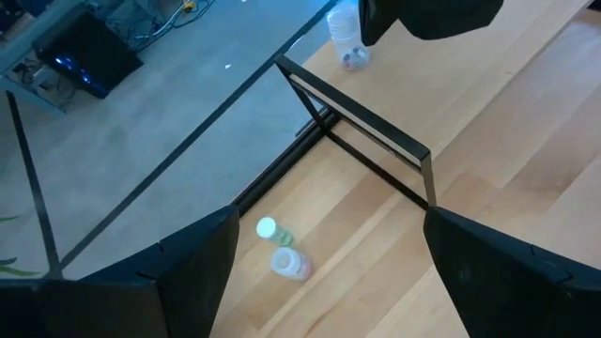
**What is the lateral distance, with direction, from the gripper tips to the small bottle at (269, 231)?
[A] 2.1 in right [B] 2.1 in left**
[B]

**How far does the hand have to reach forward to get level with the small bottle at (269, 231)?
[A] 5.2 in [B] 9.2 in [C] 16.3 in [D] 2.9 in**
[B]

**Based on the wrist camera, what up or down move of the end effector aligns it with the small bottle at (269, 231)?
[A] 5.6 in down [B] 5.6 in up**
[A]

